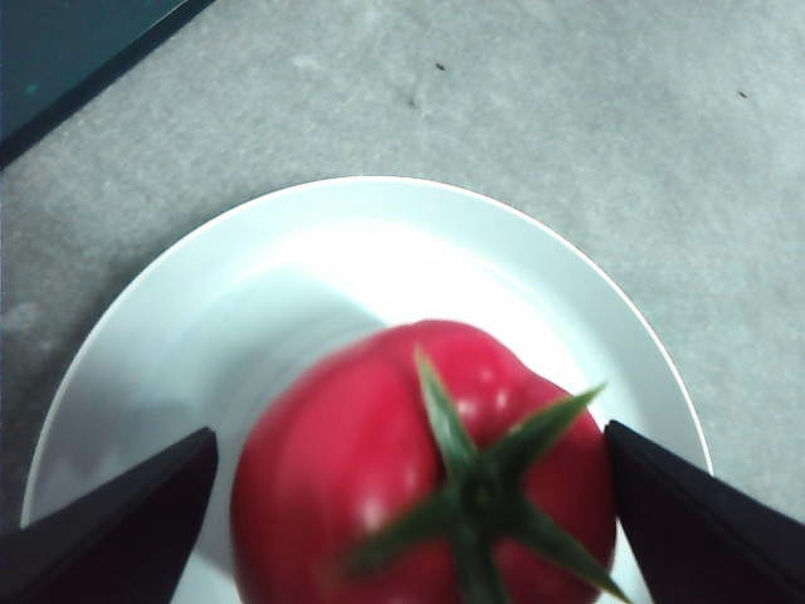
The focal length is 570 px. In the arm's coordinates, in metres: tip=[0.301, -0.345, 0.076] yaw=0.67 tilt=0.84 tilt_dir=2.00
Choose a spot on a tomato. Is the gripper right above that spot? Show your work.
Tomato: at (340, 458)
Spot straight below the gripper: (416, 440)
Gap right in the picture: about -0.019 m
Gap up in the picture: about -0.009 m
Picture right, in the arm's axes = (cos(yaw), sin(yaw)) = (cos(0.67), sin(0.67)) = (0.784, 0.621)
Picture up, in the arm's axes = (-sin(yaw), cos(yaw)) = (-0.621, 0.784)
Move = gap right * picture right + gap up * picture up = -0.019 * (0.784, 0.621) + (-0.009) * (-0.621, 0.784) = (-0.009, -0.019) m
New position = tip + move = (0.301, -0.345) + (-0.009, -0.019) = (0.292, -0.364) m
Distance to move = sqrt((-0.009)^2 + (-0.019)^2) = 0.021 m
Lined up (within 0.02 m)? 0.021 >= 0.02, so no
